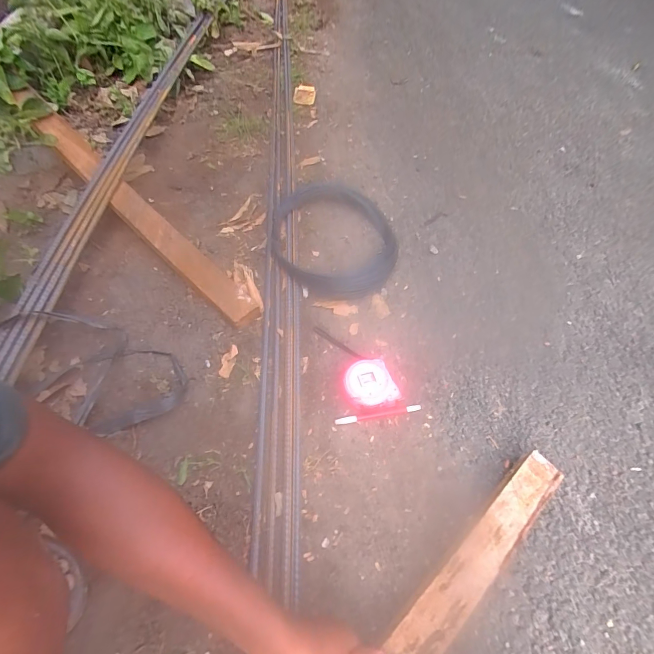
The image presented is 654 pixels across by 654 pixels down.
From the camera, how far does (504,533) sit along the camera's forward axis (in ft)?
1.598

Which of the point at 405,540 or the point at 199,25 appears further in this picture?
the point at 199,25

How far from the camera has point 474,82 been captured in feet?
3.952

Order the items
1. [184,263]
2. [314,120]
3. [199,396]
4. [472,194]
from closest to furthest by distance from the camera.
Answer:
[199,396], [184,263], [472,194], [314,120]

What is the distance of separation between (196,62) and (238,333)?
3.049 feet

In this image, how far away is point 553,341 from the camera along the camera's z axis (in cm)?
69.6

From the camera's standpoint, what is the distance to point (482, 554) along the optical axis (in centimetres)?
47.1

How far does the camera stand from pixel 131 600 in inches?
18.26

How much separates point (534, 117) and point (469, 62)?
1.158 feet

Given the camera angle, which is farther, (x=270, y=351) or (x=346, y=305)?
(x=346, y=305)

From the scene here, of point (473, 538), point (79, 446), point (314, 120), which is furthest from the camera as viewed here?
point (314, 120)

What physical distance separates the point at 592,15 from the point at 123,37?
5.530 ft

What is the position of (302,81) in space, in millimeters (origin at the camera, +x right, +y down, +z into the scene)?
(-77, -783, 1163)

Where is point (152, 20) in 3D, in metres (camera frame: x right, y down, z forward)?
(-0.559, -0.981, 1.164)

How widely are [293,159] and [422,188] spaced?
1.157 ft

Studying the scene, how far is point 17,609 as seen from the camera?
15.6cm

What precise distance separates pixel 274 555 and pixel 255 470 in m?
0.116

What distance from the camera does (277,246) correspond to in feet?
2.606

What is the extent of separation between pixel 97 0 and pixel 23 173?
22.11 inches

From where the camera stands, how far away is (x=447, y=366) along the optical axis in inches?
26.32

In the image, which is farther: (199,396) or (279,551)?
(199,396)

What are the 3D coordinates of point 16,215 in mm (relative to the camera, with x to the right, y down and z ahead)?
(-641, -231, 750)

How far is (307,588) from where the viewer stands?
1.592ft
